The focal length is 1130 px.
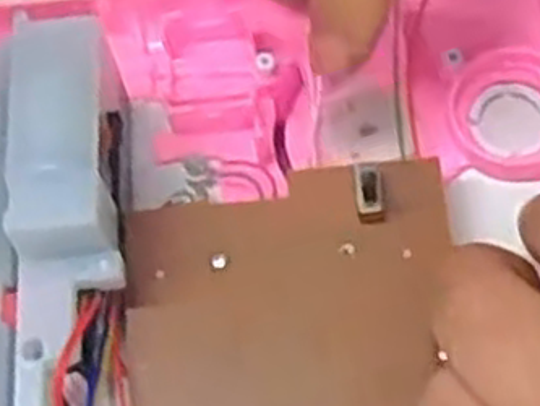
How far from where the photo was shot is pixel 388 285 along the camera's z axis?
0.248 m

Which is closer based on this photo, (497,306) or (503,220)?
(497,306)

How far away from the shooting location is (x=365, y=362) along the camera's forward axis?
24.3cm

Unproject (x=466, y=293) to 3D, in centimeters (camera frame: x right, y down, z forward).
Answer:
(3.6, 1.7, 20.8)

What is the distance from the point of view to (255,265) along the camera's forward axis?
0.252 metres

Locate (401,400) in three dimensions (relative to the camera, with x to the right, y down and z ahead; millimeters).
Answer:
(28, 42, 238)

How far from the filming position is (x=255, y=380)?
243 millimetres

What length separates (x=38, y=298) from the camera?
236 mm

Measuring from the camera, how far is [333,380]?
242 mm

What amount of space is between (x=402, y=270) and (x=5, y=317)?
0.086 metres

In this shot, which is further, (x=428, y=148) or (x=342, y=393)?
(x=428, y=148)

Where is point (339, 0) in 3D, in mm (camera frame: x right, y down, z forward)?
(15, -42, 236)

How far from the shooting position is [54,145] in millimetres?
234

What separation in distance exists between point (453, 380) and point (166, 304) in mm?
71

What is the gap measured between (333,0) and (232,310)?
0.071 meters

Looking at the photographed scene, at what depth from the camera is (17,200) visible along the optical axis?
0.744ft

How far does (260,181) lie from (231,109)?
24 millimetres

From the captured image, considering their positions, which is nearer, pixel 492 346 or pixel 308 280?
pixel 492 346

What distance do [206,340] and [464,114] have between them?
0.085 metres

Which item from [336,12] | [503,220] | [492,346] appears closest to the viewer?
[492,346]

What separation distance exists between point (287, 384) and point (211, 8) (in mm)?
97

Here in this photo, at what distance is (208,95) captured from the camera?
10.96 inches

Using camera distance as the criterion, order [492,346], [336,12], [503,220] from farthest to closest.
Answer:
[503,220] → [336,12] → [492,346]
